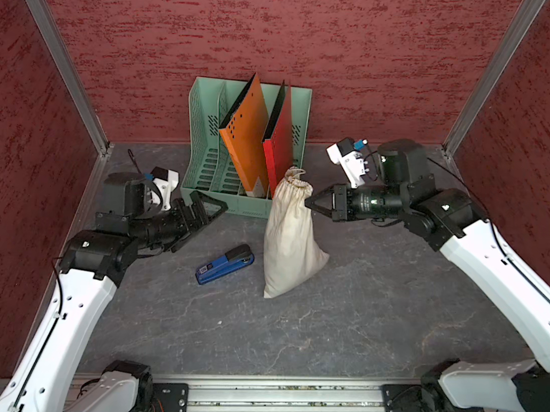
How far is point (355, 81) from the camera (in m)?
1.067
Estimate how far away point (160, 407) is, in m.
0.743
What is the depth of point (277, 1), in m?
0.889
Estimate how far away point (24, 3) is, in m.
0.868
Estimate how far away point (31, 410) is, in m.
0.384
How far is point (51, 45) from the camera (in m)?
0.956
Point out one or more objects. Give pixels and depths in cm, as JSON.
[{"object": "orange folder", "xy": [246, 127], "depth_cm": 93.3}, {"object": "aluminium mounting rail", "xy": [206, 403], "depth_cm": 77.0}, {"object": "blue black stapler", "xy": [240, 256], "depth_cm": 94.8}]
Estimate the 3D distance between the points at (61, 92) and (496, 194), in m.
1.270
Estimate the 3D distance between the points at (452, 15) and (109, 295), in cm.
99.1
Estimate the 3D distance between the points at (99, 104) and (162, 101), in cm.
20.5
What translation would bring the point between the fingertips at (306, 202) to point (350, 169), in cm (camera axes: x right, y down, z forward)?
7.1, -6.1, -5.8
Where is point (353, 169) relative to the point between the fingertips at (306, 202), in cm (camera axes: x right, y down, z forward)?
7.6, -6.1, -5.5
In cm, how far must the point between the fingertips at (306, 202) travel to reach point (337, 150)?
11.7
